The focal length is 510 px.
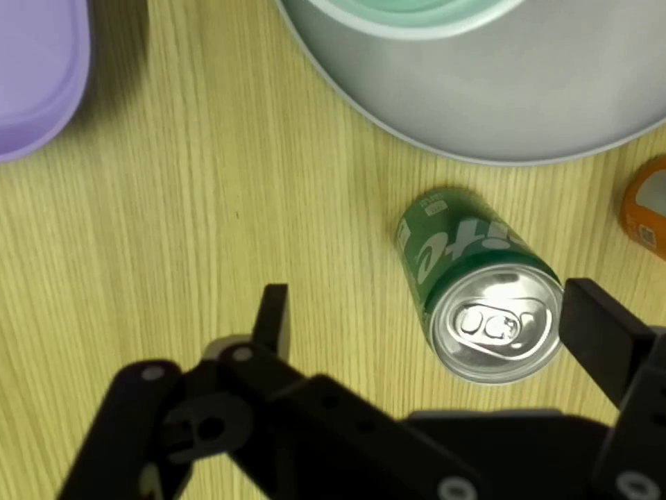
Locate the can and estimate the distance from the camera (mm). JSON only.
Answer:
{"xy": [472, 257], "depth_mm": 198}

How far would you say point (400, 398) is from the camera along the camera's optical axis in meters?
0.324

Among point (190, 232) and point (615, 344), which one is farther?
point (190, 232)

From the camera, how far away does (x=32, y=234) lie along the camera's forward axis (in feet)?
0.913

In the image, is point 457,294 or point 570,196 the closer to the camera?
point 457,294

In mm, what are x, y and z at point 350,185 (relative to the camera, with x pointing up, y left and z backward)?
(35, -9, -274)

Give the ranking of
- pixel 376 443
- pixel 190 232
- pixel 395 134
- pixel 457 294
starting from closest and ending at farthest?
1. pixel 376 443
2. pixel 457 294
3. pixel 395 134
4. pixel 190 232

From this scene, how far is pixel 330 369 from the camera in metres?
0.315

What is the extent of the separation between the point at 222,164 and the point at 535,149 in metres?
0.164

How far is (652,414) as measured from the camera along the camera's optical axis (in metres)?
0.089

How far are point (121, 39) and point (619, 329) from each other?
0.242 m

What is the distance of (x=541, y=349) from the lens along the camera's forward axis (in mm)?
202

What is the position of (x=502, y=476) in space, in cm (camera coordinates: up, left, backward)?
(-3.7, -2.8, -8.3)

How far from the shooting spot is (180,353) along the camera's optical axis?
0.307m

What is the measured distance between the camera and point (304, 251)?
28.6 cm

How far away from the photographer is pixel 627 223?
280 mm

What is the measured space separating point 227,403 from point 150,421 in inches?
0.85

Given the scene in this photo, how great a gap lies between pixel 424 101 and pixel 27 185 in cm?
21.2
